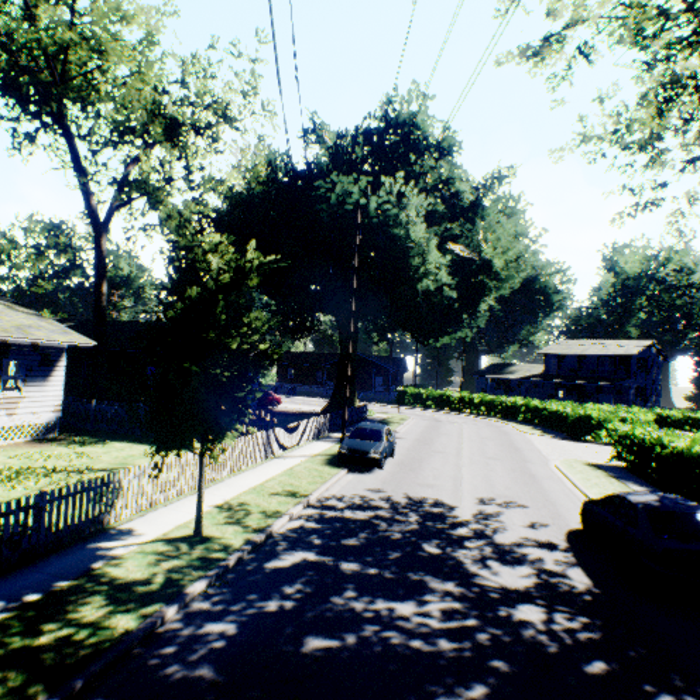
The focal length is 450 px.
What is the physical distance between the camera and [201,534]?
1003cm

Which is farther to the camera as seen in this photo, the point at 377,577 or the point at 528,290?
the point at 528,290

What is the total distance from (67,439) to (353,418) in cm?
2010

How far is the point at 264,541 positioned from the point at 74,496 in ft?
14.2

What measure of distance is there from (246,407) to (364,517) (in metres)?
5.34

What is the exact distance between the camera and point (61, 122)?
24055 millimetres

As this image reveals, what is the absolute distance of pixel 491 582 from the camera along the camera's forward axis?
31.1 feet

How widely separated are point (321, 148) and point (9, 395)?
31078 millimetres

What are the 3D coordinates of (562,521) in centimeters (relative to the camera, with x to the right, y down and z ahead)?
(634, 518, 1424)

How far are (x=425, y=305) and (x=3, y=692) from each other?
104 ft

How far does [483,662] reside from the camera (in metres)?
6.74

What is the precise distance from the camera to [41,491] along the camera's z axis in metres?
8.50

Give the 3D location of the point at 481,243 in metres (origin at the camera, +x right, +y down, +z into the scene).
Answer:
(10.42, -8.55, 37.40)

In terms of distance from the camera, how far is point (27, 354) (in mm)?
18489

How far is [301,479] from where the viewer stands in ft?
52.7

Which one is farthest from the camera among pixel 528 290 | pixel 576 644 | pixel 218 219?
pixel 528 290

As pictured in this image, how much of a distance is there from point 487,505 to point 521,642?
26.2 feet

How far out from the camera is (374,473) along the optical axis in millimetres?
18473

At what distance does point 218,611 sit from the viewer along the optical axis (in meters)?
7.30

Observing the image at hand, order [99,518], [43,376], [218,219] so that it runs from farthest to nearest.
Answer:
[218,219] > [43,376] > [99,518]

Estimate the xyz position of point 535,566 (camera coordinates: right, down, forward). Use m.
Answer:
(4.12, 4.87, 10.53)

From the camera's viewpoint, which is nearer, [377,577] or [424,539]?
[377,577]

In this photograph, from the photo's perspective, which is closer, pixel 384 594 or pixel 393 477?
pixel 384 594
